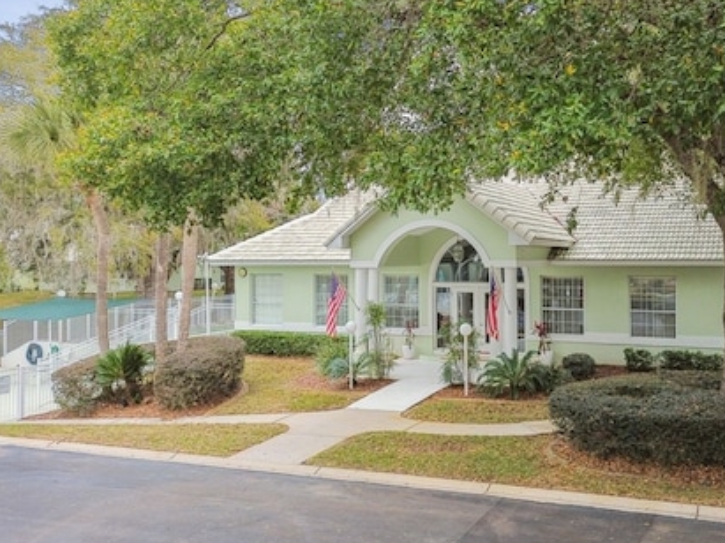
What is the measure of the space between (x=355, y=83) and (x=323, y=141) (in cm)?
88

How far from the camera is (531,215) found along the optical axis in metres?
19.0

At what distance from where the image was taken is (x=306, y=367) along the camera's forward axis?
2047cm

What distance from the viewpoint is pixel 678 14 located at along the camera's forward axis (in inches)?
290

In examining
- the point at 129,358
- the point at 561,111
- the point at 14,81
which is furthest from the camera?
the point at 14,81

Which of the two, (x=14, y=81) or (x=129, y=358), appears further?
(x=14, y=81)

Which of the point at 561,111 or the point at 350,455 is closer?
the point at 561,111

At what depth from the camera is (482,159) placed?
8.51 metres

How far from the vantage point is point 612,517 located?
8063mm

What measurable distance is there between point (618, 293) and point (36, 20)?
2785cm

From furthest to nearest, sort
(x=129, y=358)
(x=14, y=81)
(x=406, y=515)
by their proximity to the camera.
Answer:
(x=14, y=81)
(x=129, y=358)
(x=406, y=515)

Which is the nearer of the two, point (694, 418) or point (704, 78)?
point (704, 78)

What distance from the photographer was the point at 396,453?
1126 cm

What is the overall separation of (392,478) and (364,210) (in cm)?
982

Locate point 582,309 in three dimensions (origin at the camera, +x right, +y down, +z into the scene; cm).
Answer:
(596, 102, 1862)

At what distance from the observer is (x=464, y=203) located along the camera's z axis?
1816 cm

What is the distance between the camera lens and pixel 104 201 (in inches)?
763

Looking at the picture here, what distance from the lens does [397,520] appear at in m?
8.26

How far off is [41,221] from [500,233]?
20.4 m

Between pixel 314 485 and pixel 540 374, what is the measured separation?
7570mm

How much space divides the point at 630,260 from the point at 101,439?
12720 mm

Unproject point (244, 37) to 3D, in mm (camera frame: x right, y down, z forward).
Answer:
(-1711, -3416, 10352)

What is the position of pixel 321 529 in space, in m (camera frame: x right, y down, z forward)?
(-0.44, 2.91, 8.08)
